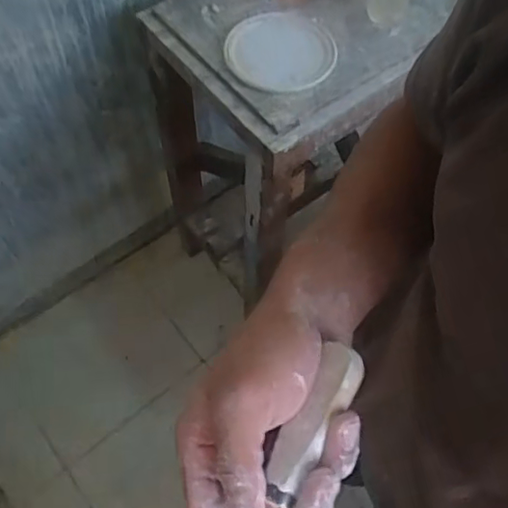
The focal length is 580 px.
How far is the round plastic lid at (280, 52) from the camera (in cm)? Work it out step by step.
Edge pixels: (223, 53), (338, 53)
True size ≈ 18.7 cm
Size in pixels = 338 − 223 = 115 px
Depth = focal length × true size / size in pixels = 580 × 18.7 / 115 = 94.3 cm
